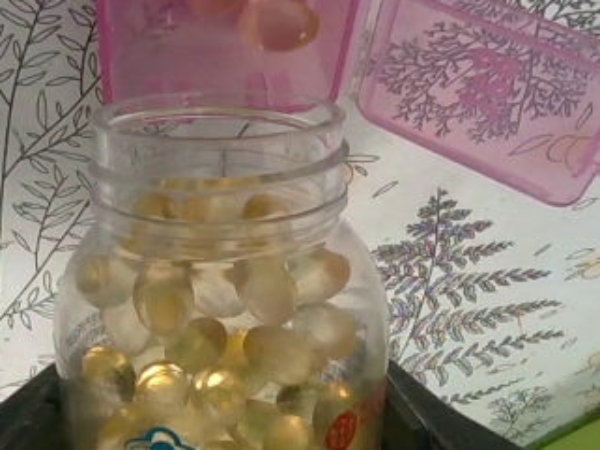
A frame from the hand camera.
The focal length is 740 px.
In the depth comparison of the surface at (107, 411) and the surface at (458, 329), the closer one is the surface at (107, 411).
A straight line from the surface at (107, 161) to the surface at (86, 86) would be 50 mm long.
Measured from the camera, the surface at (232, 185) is 92 mm away.
